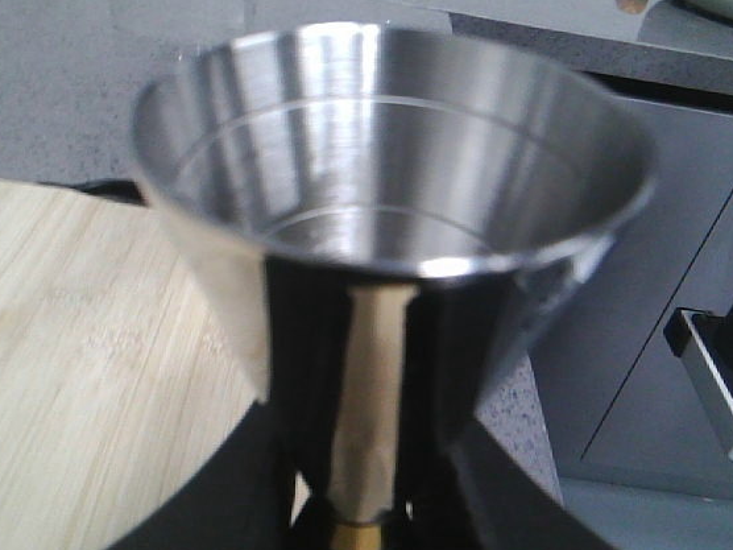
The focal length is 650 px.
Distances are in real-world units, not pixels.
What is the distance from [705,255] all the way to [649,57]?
1.108 feet

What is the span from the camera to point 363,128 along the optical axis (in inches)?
4.12

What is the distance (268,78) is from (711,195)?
901mm

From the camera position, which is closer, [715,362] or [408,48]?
[408,48]

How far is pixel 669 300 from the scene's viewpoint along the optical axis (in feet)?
3.227

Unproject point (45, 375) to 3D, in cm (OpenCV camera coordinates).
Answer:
(-10.6, 3.3, 21.7)

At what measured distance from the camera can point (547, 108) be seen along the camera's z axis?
0.092 m

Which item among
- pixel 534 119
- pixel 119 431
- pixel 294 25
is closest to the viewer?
pixel 534 119

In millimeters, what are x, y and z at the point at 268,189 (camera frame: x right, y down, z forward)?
(-15, -13, 101)

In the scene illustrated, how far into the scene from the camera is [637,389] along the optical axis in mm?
1124

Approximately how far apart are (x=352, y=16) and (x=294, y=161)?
0.572 m

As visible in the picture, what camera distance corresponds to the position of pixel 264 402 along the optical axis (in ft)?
0.251

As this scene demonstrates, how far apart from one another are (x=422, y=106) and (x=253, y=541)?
0.221 ft

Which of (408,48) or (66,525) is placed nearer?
(408,48)

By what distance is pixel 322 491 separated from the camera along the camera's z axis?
8.4 cm

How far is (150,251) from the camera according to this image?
27.3 cm

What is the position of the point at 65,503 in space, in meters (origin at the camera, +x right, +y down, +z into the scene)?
(-0.084, 0.063, 0.185)

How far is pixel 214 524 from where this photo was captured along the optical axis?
0.213 ft

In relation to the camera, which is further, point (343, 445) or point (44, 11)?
point (44, 11)

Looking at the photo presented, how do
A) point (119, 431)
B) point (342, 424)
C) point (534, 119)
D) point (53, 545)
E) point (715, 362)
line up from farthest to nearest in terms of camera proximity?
point (715, 362)
point (119, 431)
point (53, 545)
point (534, 119)
point (342, 424)

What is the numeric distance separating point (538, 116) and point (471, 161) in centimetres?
1.3

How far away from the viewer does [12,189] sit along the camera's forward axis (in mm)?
292
